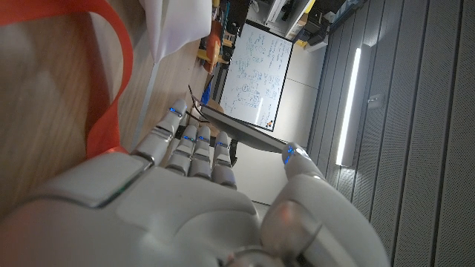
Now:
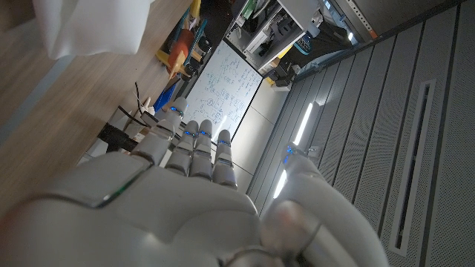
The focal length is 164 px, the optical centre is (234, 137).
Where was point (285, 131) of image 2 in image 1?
[332, 91]
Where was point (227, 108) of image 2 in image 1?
[263, 88]
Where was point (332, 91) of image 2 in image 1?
[384, 22]
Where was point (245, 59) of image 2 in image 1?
[269, 31]
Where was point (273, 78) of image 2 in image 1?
[305, 39]
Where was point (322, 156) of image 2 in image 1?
[387, 103]
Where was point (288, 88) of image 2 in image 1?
[325, 43]
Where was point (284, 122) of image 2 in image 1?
[329, 82]
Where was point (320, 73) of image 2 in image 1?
[362, 8]
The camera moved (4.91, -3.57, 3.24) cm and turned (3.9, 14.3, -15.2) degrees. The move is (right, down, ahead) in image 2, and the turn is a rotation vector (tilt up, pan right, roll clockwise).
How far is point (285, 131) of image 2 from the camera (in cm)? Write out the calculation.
Match in image 1: (332, 91)
Lens distortion: small
With the camera's turn undone = (332, 91) rotated by (-3.9, -14.3, 15.2) degrees = (288, 126)
Parallax in y = 126 - 131 = -5 px, too small to triangulate
Depth by eye ≈ 227.0 cm
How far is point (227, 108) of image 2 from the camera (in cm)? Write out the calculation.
Match in image 1: (263, 88)
Lens distortion: small
With the camera's turn undone = (263, 88) rotated by (-3.9, -14.3, 15.2) degrees = (232, 104)
Parallax in x = 232 - 227 = 5 px, too small to triangulate
Depth by eye ≈ 207.1 cm
